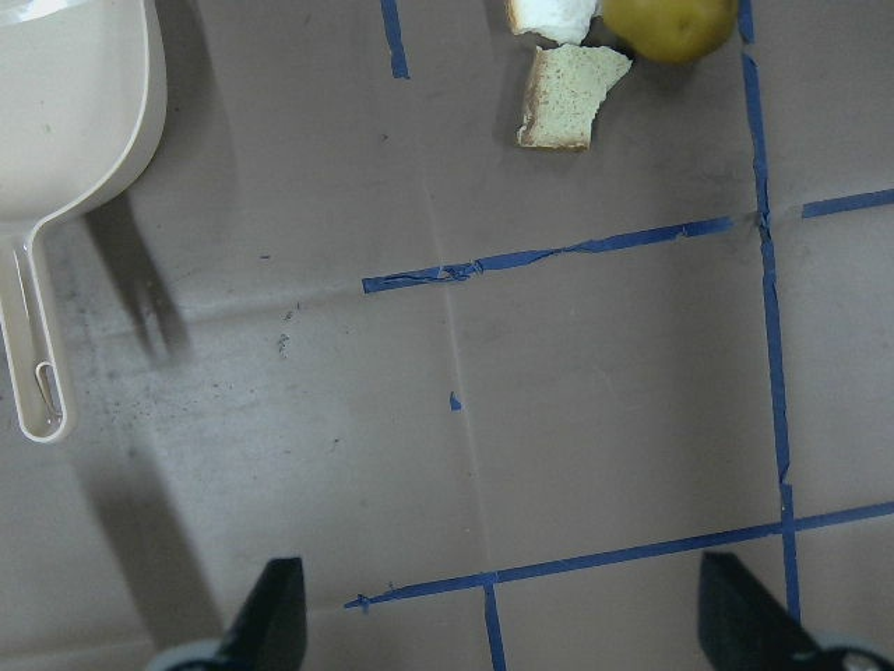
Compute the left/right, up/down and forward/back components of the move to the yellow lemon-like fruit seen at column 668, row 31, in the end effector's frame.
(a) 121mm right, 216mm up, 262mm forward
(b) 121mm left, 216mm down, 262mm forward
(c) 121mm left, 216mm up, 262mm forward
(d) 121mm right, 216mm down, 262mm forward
(a) 121mm right, 216mm up, 262mm forward
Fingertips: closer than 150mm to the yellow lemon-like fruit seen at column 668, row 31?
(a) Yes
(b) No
(b) No
